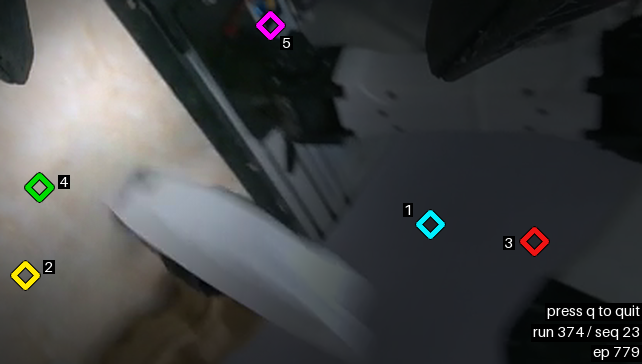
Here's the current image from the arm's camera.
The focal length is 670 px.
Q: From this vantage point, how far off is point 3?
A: Approximately 0.800 m
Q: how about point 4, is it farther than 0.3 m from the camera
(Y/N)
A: Y
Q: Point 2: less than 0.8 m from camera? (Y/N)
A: Y
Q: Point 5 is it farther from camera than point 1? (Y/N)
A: N
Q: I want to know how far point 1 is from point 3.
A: Approximately 0.122 m
